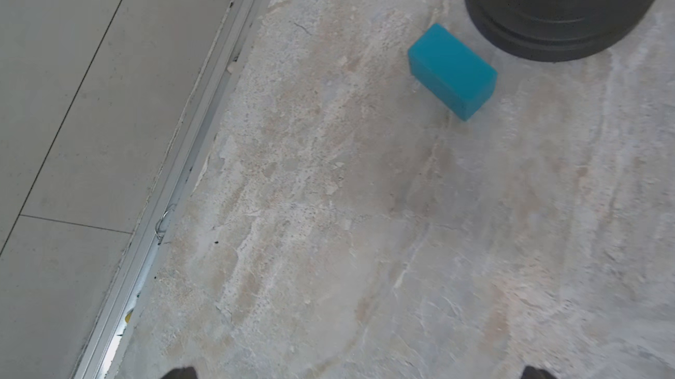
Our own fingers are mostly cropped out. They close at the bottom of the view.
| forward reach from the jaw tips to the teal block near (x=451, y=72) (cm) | 14.4 |
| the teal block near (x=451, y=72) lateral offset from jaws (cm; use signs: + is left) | -5.2 |
